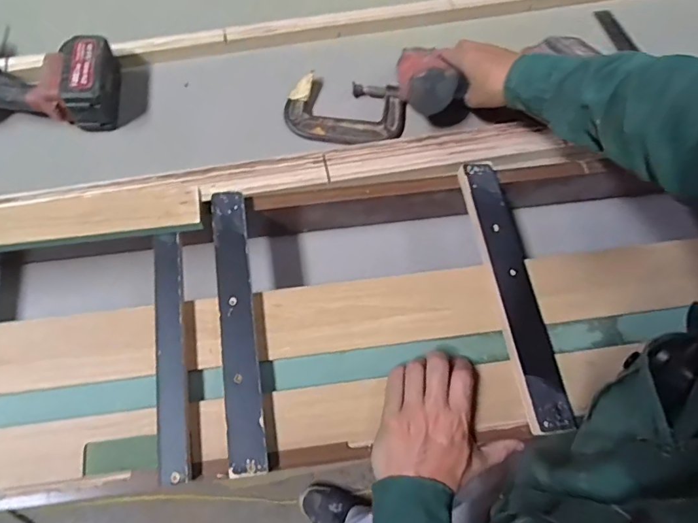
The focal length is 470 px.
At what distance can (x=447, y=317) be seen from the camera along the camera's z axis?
499 millimetres

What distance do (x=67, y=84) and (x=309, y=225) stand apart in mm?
368

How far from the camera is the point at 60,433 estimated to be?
0.424 m

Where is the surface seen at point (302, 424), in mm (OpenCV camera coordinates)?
(-45, 157, 445)

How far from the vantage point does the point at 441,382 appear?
0.433m

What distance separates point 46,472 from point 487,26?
2.759ft

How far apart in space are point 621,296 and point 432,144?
28.9cm

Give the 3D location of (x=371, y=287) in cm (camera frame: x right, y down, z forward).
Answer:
(2.3, 2.8, 49.9)

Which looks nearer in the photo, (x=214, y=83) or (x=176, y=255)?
(x=176, y=255)

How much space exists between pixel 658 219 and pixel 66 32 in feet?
2.979

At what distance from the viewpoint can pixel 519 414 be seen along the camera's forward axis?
18.42 inches

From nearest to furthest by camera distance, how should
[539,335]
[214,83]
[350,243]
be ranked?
[539,335] → [350,243] → [214,83]

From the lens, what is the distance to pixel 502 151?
65.1cm

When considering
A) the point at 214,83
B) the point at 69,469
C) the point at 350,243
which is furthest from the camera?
the point at 214,83

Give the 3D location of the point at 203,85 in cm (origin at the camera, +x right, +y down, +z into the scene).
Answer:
(-25.9, -31.2, 80.4)

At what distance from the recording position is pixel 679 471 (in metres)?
0.262

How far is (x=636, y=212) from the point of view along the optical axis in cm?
64.8

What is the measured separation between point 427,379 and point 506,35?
24.51 inches

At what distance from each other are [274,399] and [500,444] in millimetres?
221

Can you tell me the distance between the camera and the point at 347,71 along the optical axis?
75.3cm

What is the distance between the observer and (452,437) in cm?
42.1

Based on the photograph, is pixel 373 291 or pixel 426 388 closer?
pixel 426 388

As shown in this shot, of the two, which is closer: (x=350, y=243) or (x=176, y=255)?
(x=176, y=255)
